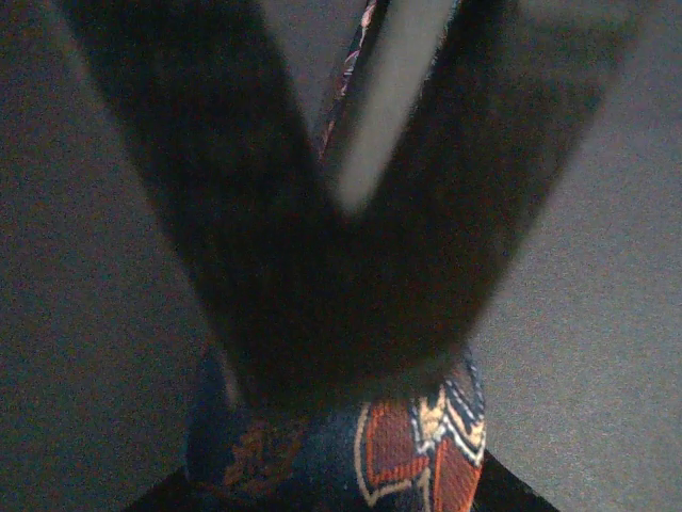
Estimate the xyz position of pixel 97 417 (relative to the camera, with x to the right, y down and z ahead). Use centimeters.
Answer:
(-5.9, 3.8, 10.0)

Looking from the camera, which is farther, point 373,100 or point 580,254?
point 580,254

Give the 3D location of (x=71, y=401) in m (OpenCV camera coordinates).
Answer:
(-0.066, 0.035, 0.101)

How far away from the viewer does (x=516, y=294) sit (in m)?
0.112

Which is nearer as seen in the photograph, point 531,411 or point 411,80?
point 411,80

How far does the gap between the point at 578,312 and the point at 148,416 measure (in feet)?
0.369

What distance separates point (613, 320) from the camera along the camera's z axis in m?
0.109

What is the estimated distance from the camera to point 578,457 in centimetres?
9.6

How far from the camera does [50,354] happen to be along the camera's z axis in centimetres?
10.6

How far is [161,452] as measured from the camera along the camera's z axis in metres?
0.097

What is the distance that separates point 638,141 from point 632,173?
14 millimetres

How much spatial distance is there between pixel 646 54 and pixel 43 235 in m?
0.211

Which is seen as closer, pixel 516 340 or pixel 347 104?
pixel 347 104

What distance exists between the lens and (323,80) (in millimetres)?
146

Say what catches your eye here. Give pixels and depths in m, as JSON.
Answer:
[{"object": "floral fabric", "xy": [426, 448], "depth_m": 0.054}]

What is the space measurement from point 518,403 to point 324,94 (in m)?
0.112

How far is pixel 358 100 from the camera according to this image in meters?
0.064

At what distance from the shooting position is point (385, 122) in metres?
0.066
